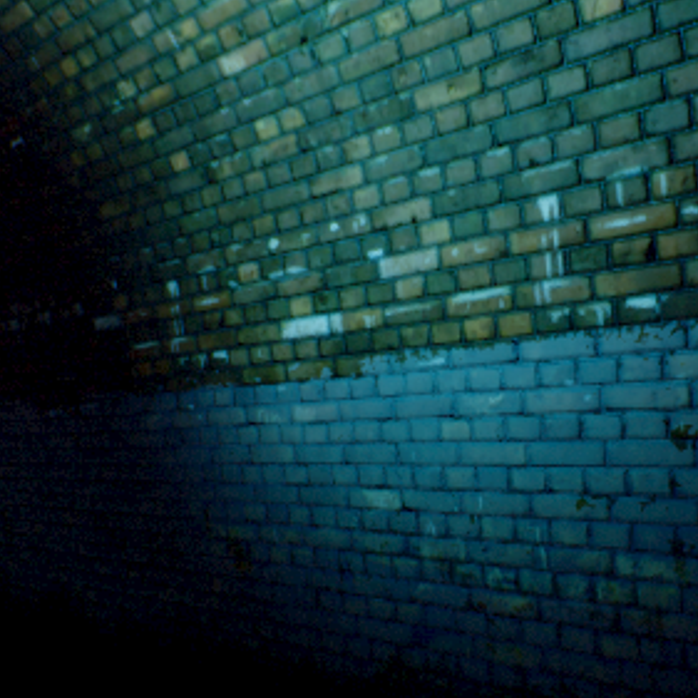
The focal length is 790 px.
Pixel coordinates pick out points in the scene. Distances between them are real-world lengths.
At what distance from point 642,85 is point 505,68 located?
494mm

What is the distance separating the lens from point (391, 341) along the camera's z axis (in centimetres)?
318

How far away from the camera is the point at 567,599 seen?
104 inches

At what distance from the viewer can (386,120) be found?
3059 millimetres

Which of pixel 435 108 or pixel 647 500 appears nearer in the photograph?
pixel 647 500

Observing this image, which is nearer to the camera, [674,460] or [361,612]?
[674,460]

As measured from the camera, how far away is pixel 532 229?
2.68 metres

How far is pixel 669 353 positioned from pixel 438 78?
4.18 ft

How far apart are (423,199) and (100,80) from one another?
1.90m

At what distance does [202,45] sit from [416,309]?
1462 millimetres

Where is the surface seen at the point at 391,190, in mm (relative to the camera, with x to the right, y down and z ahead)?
(177, -599, 3107)

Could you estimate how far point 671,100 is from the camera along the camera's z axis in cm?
229

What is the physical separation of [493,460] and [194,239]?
1929 millimetres

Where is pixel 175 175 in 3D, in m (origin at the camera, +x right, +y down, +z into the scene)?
(-0.78, -0.80, 4.01)

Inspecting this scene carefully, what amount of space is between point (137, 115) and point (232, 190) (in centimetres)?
65

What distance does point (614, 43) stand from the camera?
2382mm

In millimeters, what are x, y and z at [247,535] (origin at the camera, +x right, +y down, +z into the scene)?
(-471, 907, 3904)

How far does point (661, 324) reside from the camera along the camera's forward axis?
7.76 ft

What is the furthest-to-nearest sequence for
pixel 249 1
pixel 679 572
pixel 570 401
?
pixel 249 1 > pixel 570 401 > pixel 679 572

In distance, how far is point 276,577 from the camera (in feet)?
12.3

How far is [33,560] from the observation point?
5.50 meters

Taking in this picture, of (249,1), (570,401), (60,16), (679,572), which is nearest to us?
(679,572)
